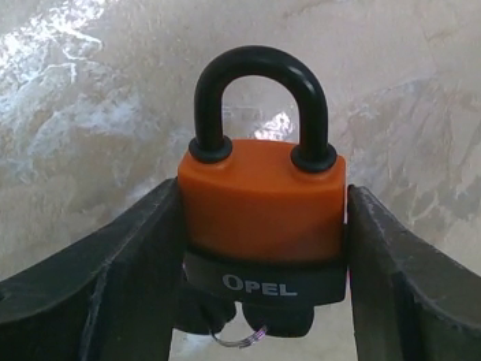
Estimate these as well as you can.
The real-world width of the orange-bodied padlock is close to four centimetres.
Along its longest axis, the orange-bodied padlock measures seven centimetres.
